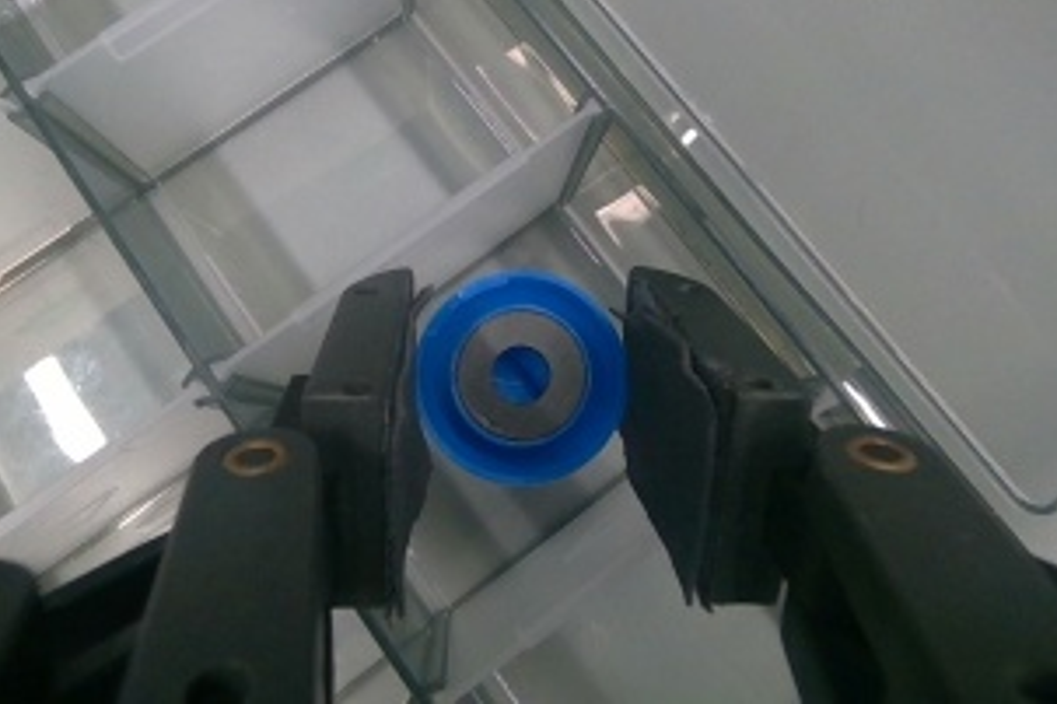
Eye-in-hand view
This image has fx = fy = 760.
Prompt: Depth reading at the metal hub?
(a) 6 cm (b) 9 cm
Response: b

